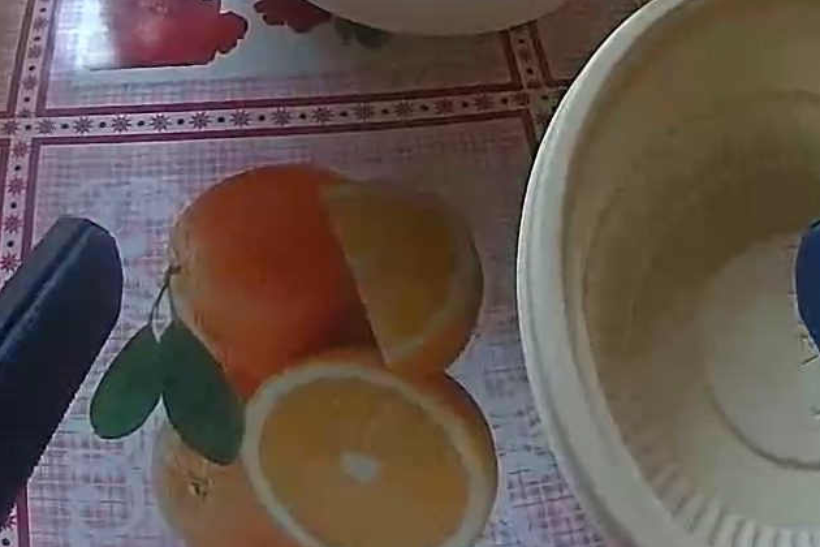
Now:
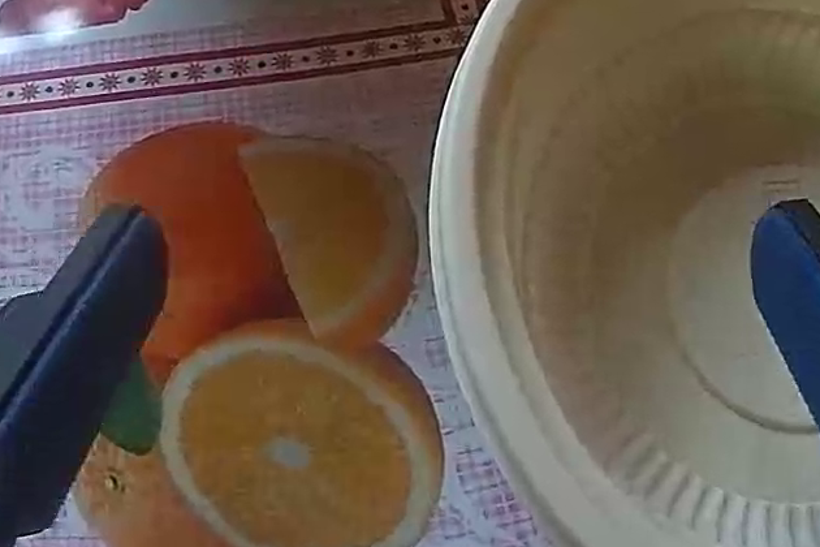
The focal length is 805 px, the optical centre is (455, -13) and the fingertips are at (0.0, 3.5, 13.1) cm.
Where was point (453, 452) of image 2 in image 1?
[506, 472]
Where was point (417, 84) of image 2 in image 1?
[486, 141]
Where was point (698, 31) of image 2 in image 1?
[741, 110]
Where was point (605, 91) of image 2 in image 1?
[660, 161]
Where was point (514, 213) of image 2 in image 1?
[583, 268]
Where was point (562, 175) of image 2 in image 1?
[617, 235]
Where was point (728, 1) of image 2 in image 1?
[771, 85]
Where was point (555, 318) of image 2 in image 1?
[603, 358]
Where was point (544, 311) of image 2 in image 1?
[595, 352]
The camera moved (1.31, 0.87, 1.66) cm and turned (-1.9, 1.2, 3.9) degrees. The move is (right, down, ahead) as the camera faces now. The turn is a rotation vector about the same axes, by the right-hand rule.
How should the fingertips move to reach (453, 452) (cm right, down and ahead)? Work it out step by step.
In image 1: (506, 472)
Lens distortion: too large to triangulate
Depth by eye ≈ 11.8 cm
Right of the camera ≈ 0.0 cm
Down from the camera ≈ 7.7 cm
Offset = (right, down, depth) - fingertips = (0.0, 7.7, 11.8) - (0.0, 3.5, 13.1) = (0.0, 4.2, -1.3) cm
Between the fingers? no
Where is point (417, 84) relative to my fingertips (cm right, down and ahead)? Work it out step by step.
In image 1: (486, 141)
Lens distortion: small
Corrected for the turn = (486, 141) rotated by (1.9, -1.2, -3.9) degrees = (478, 112)
Shift in x = 478 - 417 = 61 px
Pixels from centre = 478 - 455 = 23 px
Depth = (focal length × move right - pixels from centre × move ahead) / shift = (805 × 1.31 - 23 × 1.66) / 61 = (1054.55 - 38.18) / 61 = 1016.37 / 61 = 16.7 cm
Right of the camera = (x - centre x) × depth / focal length = (417 - 455) × 16.7 / 805 = -0.8 cm
Down from the camera = (y - centre y) × depth / focal length = (84 - (-13)) × 16.7 / 805 = 2.0 cm
Offset = (right, down, depth) - fingertips = (-0.8, 2.0, 16.7) - (0.0, 3.5, 13.1) = (-0.8, -1.5, 3.6) cm
Between the fingers? no
